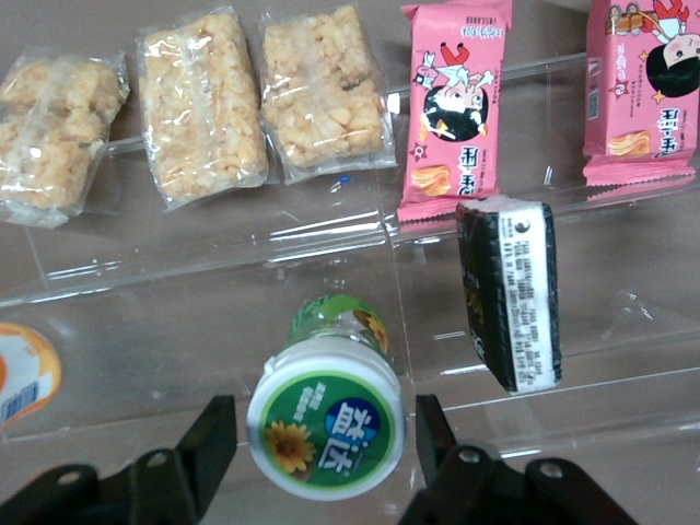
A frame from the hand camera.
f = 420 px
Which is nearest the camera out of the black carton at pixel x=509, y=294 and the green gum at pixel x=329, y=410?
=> The green gum.
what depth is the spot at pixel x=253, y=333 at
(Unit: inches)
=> ~12.1 in.
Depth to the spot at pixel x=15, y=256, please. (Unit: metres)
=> ~0.302 m.
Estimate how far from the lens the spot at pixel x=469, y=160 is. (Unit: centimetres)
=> ~22.6 cm.
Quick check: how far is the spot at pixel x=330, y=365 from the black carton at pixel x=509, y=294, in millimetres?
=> ~74 mm.
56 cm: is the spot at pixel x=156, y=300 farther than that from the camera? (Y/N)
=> N.
